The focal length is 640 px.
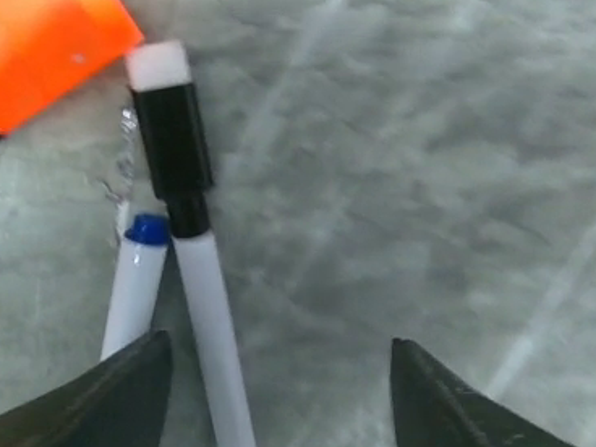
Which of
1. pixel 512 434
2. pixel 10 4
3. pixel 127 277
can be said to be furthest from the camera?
pixel 127 277

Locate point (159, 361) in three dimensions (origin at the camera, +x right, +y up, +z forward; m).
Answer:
(-0.030, -0.030, 0.137)

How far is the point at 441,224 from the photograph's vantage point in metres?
0.17

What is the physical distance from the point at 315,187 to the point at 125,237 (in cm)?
4.6

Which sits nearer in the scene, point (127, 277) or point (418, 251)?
point (127, 277)

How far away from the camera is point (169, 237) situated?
0.14m

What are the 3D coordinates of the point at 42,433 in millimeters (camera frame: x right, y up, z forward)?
(-35, -29, 84)

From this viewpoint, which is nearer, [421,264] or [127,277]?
[127,277]

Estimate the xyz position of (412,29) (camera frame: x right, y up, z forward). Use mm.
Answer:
(26, 44, 150)

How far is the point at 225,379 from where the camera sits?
15.8cm

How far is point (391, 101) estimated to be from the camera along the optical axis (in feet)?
0.50

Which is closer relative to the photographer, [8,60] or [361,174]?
[8,60]

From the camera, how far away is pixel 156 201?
5.70 inches

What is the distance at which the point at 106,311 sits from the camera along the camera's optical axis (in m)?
0.15

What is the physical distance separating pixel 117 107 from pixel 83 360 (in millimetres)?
61

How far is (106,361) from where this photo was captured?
0.397 ft

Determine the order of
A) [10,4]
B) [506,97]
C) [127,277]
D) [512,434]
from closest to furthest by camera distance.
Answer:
[512,434], [10,4], [127,277], [506,97]

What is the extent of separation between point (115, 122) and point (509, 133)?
0.10 m

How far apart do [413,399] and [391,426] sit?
8.0cm

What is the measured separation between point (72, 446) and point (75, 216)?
0.07 m

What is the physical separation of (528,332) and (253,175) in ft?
0.33

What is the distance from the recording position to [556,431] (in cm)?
20.8

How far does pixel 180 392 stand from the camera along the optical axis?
16.2 centimetres
